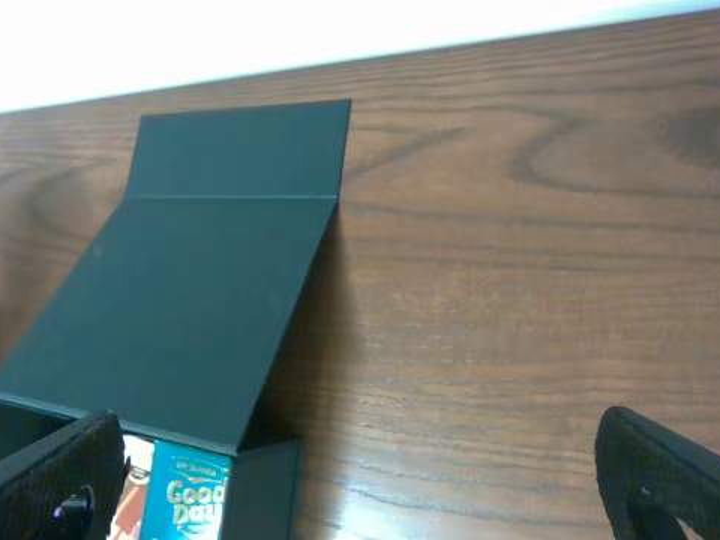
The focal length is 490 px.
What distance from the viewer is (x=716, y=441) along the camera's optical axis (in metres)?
0.25

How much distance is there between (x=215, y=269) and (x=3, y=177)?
31.3cm

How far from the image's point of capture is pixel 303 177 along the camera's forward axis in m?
0.36

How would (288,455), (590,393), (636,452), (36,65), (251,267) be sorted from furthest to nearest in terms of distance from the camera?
(36,65)
(251,267)
(288,455)
(590,393)
(636,452)

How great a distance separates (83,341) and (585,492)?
320mm

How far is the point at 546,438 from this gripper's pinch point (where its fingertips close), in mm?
216

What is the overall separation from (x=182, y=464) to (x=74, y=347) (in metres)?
0.11

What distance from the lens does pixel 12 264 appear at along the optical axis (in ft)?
1.47

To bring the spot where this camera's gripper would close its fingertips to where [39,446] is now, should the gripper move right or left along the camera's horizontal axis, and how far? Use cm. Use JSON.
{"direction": "left", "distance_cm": 4.9}

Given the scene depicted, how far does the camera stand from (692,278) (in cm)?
26.5

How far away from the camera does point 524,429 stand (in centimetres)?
27.8

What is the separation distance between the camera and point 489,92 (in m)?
0.33

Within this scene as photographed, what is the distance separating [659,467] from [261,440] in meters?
0.25

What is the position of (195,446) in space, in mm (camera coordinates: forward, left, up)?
(256, 87, -93)

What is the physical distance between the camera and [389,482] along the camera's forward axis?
297 millimetres

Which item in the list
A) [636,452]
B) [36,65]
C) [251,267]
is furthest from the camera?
[36,65]

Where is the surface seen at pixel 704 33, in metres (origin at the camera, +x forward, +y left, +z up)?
(0.288, -0.204, 0.140)

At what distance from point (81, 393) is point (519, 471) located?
264 millimetres

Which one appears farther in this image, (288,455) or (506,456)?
(288,455)

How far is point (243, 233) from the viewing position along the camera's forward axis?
1.136ft

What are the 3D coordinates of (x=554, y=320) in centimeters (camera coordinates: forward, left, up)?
(28.4, -11.3, -2.9)

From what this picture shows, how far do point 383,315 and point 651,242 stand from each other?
16.2 cm

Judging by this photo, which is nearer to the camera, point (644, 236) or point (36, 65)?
point (644, 236)

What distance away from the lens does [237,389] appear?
10.55 inches

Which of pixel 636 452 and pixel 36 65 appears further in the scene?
pixel 36 65

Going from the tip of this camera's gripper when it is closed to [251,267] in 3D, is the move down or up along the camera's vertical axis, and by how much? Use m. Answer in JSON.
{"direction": "up", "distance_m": 0.036}

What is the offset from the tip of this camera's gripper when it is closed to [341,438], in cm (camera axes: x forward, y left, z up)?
(21.7, 1.0, -7.4)
